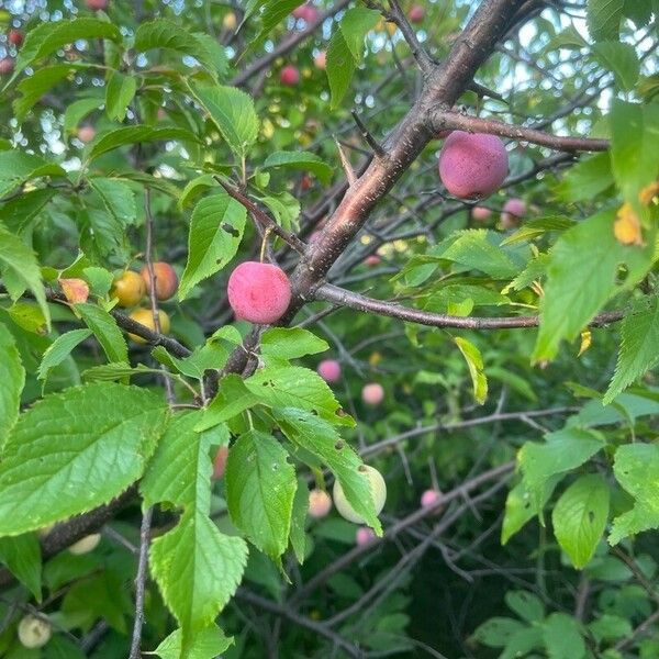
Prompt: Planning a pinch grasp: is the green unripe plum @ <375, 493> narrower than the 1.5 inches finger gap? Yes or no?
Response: Yes.

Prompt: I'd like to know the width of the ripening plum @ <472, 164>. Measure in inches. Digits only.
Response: 1.0

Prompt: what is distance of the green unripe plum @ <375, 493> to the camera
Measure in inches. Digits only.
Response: 17.4

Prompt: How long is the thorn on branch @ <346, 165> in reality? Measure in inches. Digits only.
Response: 0.8

